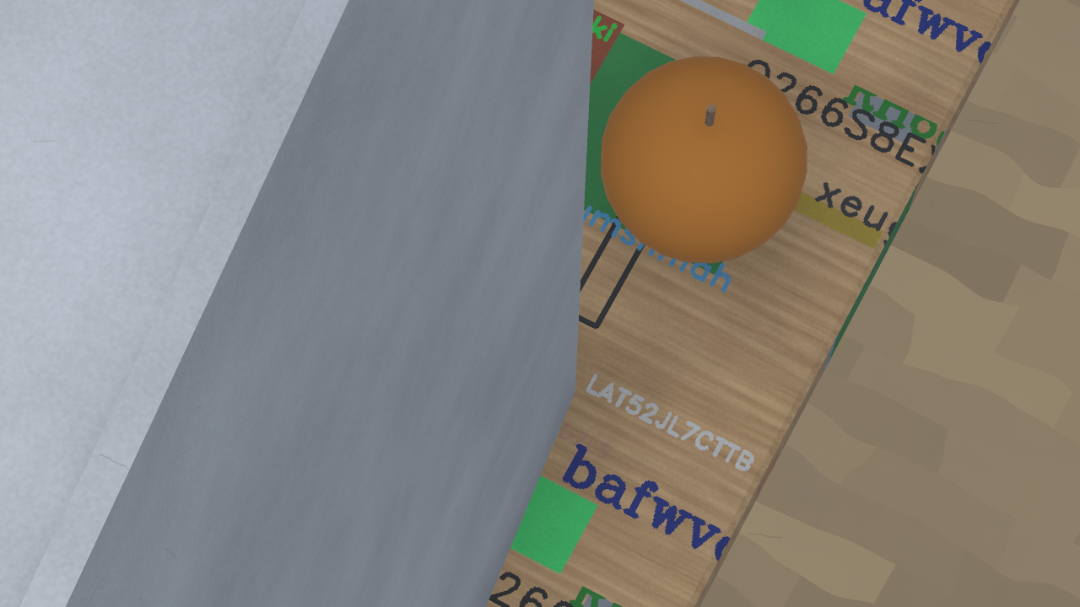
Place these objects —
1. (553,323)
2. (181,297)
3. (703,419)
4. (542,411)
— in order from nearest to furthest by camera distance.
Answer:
(181,297) < (553,323) < (542,411) < (703,419)

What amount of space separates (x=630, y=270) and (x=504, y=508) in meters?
0.113

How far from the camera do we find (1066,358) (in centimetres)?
153.3

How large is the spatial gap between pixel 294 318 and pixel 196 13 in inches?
2.29

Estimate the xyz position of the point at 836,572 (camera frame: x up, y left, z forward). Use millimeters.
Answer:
(-144, -159, 1493)

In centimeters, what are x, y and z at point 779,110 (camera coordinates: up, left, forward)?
(5.6, -7.0, 81.8)

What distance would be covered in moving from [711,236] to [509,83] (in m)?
0.301

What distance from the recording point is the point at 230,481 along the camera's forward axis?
1.348 ft

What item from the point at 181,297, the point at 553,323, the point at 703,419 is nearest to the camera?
the point at 181,297

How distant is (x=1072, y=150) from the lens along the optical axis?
5.165ft

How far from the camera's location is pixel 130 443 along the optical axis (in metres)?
0.351

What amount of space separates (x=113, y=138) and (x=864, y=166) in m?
0.524

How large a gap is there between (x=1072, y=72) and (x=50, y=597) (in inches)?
51.53

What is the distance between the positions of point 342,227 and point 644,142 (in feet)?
1.299

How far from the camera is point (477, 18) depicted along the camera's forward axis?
0.465m

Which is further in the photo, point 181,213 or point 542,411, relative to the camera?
point 542,411

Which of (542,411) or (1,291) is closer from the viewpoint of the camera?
(1,291)

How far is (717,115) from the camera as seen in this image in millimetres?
809

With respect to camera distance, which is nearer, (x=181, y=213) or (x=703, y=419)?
(x=181, y=213)

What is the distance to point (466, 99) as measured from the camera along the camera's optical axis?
0.483 metres

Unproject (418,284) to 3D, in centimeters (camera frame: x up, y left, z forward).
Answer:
(0.3, 2.2, 50.5)

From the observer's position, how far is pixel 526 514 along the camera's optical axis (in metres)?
0.828

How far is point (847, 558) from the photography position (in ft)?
4.906
